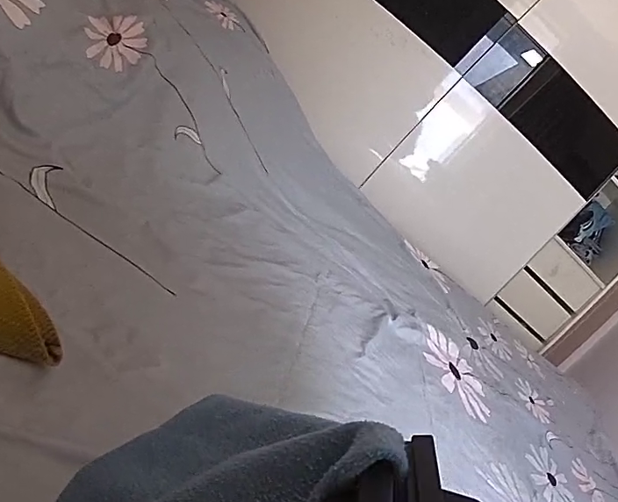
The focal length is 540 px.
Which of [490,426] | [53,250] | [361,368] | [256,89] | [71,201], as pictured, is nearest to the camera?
[53,250]

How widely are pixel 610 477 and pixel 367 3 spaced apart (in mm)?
1635

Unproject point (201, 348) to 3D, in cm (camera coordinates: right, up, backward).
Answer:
(-12.1, -10.7, -58.8)

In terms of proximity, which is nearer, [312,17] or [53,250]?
[53,250]

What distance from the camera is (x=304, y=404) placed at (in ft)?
2.076

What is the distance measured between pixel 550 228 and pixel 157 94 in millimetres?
1562

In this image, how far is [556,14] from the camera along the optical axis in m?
1.628

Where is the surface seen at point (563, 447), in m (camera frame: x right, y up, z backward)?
(0.597, -0.463, -1.117)

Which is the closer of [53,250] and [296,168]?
[53,250]

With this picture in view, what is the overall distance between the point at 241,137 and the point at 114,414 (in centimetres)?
76.3

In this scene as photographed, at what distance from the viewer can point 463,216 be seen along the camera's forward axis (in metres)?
1.924

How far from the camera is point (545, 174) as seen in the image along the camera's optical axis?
1.836 m

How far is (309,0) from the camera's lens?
169.4 centimetres

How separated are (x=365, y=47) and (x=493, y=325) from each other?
1.012 meters

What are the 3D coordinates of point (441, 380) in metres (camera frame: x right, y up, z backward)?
(0.248, -0.243, -0.971)

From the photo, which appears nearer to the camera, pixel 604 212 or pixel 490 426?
pixel 490 426

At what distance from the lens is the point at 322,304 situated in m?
0.877

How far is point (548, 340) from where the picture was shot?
2.123 meters

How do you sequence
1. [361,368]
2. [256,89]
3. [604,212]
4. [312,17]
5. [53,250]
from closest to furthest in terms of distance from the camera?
[53,250] < [361,368] < [256,89] < [312,17] < [604,212]

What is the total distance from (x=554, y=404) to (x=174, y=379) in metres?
1.195

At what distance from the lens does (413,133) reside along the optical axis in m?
1.831

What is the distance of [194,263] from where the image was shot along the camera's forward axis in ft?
2.359

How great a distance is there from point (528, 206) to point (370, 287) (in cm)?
107.6
